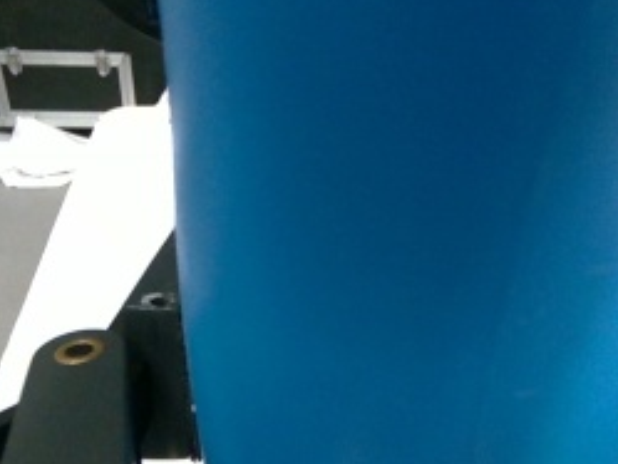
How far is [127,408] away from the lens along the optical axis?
0.211ft

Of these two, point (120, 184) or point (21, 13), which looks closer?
point (120, 184)

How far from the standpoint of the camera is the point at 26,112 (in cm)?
173.2

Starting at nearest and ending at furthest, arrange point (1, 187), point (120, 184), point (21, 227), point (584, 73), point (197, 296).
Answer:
point (584, 73)
point (197, 296)
point (120, 184)
point (21, 227)
point (1, 187)

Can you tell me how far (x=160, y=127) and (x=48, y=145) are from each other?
1.416 m

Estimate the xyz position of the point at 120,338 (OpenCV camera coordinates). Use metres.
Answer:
(-0.027, 0.015, 0.077)

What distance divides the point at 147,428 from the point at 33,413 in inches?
0.84

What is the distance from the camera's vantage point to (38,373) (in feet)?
0.227

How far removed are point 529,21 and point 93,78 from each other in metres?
1.860

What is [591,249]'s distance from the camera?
0.046 metres

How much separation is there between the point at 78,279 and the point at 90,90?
161.0cm

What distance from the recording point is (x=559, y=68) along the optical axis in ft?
0.125

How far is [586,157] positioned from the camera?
0.042 m

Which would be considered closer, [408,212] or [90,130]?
[408,212]

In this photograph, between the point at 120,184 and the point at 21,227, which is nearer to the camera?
the point at 120,184

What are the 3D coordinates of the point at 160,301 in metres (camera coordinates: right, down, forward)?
(-0.023, 0.011, 0.085)

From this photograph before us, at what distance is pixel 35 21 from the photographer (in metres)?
1.583

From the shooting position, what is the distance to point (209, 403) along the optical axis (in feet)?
0.212

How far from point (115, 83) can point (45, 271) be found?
157.3cm

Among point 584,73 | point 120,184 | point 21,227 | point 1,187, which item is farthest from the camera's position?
point 1,187

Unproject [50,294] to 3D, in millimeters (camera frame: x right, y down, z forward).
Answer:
(-135, 32, 281)

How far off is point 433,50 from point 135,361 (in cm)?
6.0

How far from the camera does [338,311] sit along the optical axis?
0.049 meters
